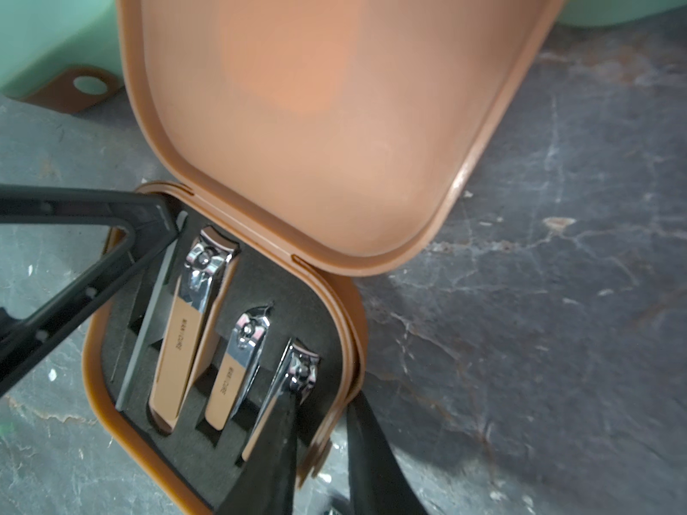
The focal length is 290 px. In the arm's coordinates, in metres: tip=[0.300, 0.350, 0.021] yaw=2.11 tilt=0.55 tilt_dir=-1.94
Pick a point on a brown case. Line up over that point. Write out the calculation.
Brown case: at (319, 127)
Going straight down, the gripper lands at: (324, 415)
Error right in the picture: about 0.001 m
Error up in the picture: about 0.084 m
Picture right, in the arm's axes = (cos(yaw), sin(yaw)) = (cos(2.11), sin(2.11)) = (-0.513, 0.858)
Picture up, in the arm's axes = (-sin(yaw), cos(yaw)) = (-0.858, -0.513)
Move = error right * picture right + error up * picture up = 0.001 * (-0.513, 0.858) + 0.084 * (-0.858, -0.513) = (-0.073, -0.042) m
Target = tip + move = (0.300, 0.350) + (-0.073, -0.042) = (0.227, 0.308) m
Distance to move = sqrt((-0.073)^2 + (-0.042)^2) = 0.084 m
Lined up before moving (within 0.02 m)? 0.084 >= 0.02, so no
